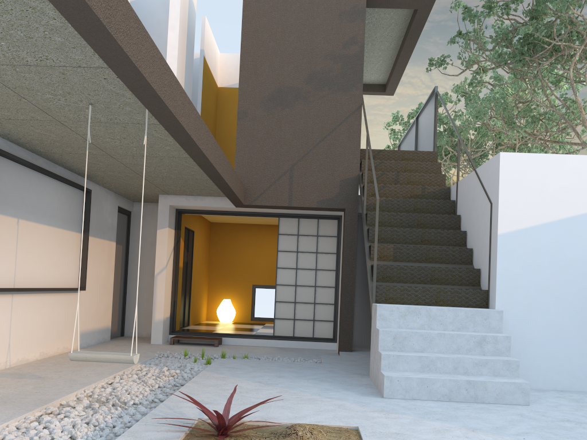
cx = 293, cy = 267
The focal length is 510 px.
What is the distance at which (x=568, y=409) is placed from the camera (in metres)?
3.96

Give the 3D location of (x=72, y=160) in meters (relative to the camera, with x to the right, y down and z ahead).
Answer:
(-2.40, -1.17, 5.51)

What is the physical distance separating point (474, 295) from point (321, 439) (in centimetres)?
278

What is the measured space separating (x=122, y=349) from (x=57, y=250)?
160 centimetres

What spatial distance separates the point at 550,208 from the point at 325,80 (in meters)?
3.67

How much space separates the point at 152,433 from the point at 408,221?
163 inches

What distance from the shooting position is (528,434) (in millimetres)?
3178

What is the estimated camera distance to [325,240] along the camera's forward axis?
7.81 metres

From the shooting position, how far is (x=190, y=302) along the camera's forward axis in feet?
29.6

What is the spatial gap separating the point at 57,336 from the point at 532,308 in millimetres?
5172

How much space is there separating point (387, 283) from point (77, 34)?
3639 mm

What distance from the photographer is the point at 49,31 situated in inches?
103

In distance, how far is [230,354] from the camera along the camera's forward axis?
6576 mm

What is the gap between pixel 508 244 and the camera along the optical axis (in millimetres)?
4832

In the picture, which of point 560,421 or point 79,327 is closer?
point 560,421

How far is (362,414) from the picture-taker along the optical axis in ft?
11.5

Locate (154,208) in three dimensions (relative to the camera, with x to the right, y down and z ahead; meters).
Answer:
(-2.27, -0.96, 8.26)

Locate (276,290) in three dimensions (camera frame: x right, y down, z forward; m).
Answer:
(-0.26, 0.35, 7.80)

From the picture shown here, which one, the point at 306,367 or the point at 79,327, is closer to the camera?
the point at 306,367

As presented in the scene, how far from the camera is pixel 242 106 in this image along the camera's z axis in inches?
281

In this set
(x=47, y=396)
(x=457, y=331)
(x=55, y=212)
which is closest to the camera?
(x=47, y=396)

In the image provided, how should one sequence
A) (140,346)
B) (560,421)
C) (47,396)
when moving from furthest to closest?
(140,346) → (47,396) → (560,421)

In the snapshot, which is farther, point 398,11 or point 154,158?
point 398,11
